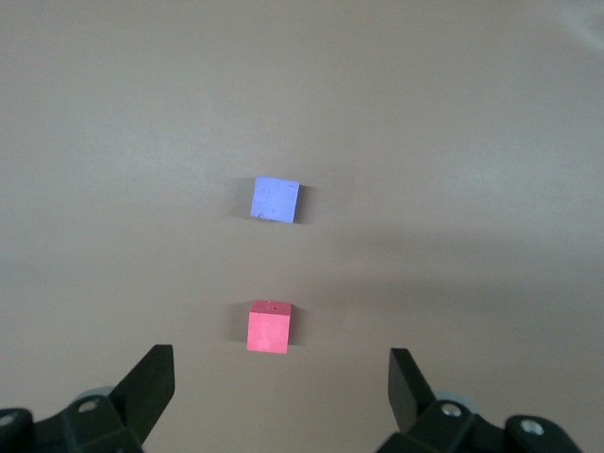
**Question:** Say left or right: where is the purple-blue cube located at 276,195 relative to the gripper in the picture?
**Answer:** left

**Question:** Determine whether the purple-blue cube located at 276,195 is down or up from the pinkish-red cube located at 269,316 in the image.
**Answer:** up

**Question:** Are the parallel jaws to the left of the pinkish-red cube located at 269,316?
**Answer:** No

